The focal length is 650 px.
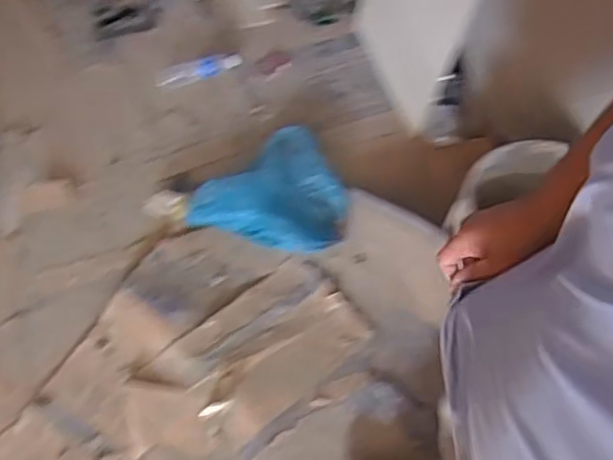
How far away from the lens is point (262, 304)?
1511mm

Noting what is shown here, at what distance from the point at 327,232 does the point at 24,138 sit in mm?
869

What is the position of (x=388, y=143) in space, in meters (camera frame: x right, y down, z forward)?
(0.218, -0.230, 1.737)

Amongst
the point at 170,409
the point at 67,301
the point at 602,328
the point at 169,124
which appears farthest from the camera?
the point at 169,124

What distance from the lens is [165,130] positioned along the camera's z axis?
5.689ft

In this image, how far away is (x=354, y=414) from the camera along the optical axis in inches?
55.11

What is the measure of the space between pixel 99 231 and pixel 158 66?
1.746 ft

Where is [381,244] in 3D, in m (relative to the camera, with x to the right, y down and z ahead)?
(0.178, 0.034, 1.550)

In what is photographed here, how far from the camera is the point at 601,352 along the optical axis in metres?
0.276

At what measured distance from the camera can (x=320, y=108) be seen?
1.806 m

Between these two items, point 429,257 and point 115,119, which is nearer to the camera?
point 429,257

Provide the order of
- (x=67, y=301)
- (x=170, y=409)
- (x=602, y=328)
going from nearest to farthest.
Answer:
1. (x=602, y=328)
2. (x=170, y=409)
3. (x=67, y=301)

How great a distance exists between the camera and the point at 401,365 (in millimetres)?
1469

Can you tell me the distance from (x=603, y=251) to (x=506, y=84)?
1.462 m

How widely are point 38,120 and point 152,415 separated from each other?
2.901ft

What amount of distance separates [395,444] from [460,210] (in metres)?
0.511

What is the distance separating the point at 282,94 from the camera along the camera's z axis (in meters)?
1.826

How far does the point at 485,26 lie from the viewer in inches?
62.84

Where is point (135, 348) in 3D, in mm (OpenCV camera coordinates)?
(-381, 264, 1454)

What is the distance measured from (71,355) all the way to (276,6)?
1.149m

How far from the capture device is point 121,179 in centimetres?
169.0

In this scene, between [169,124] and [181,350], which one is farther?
[169,124]

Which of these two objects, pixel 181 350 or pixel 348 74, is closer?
pixel 181 350
